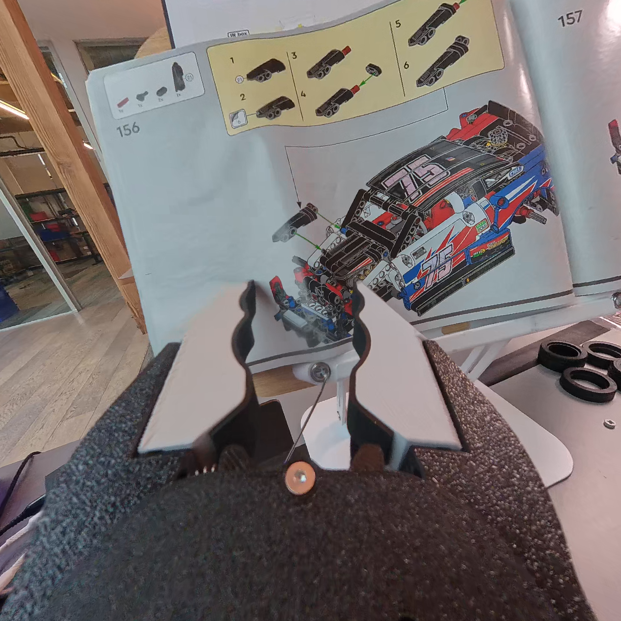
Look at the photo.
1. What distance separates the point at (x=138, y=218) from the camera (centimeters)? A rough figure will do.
15 centimeters
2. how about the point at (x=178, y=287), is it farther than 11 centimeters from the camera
yes
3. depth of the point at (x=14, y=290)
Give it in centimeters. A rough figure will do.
408 centimeters
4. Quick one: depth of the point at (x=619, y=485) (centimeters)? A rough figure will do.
21 centimeters
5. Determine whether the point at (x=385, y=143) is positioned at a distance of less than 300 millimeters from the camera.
yes
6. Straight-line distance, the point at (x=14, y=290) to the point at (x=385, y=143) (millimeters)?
6115 millimeters
